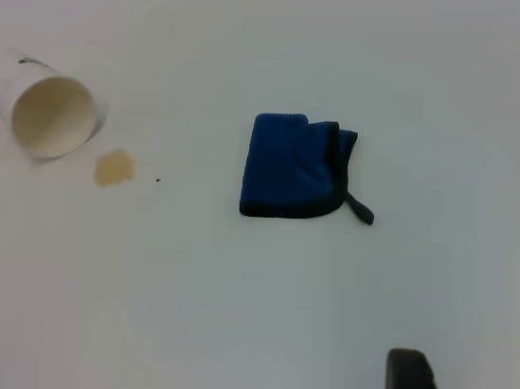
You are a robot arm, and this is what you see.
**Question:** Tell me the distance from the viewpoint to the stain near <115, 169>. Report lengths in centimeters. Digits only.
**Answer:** 59.9

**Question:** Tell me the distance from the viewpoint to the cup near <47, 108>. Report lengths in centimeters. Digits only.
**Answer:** 59.9

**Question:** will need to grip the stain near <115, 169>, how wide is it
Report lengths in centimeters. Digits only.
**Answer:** 3.8

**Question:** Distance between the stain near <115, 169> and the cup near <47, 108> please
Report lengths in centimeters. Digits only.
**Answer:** 9.3

